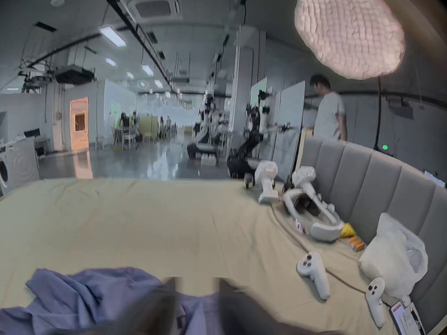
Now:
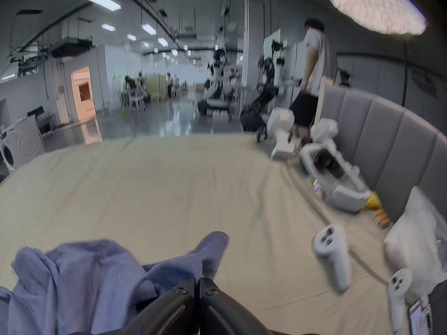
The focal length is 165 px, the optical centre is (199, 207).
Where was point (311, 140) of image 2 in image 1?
[293, 185]
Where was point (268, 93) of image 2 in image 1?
[253, 139]
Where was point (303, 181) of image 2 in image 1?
[286, 220]
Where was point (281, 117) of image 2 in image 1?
[267, 168]
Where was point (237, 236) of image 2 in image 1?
[238, 266]
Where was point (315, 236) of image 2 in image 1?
[298, 262]
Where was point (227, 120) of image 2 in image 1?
[215, 163]
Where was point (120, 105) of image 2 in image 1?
[112, 141]
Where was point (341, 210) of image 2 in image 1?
[319, 241]
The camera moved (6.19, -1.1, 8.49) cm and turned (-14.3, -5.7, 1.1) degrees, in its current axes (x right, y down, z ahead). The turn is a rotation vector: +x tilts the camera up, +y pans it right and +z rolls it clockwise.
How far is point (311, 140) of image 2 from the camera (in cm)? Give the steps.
In image 1: (293, 185)
Lens distortion: too large to triangulate
Depth by eye: about 60.2 cm
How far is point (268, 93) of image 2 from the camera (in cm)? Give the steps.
In image 1: (253, 139)
Lens distortion: too large to triangulate
Depth by eye: about 181.3 cm
